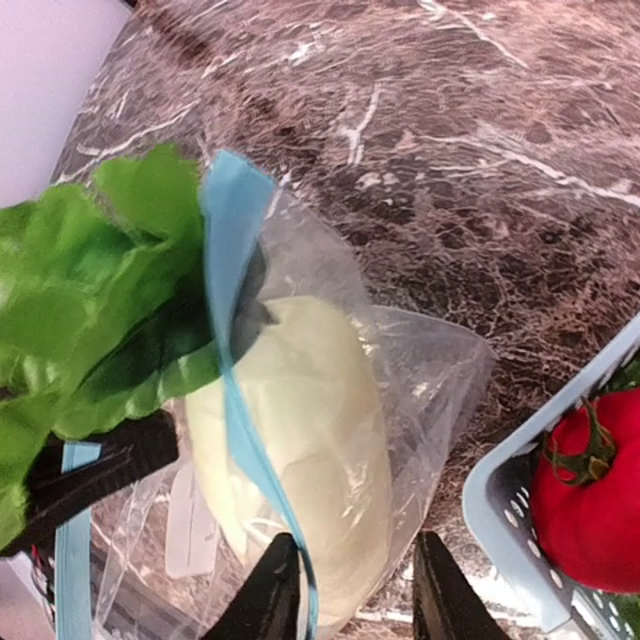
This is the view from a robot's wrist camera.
Can you confirm the jaws are lined up with the light blue basket at (496, 523) to within 1 inch?
Answer:
no
camera to the light blue basket at (496, 523) distance pls
No need to be exact.
Answer:
5 inches
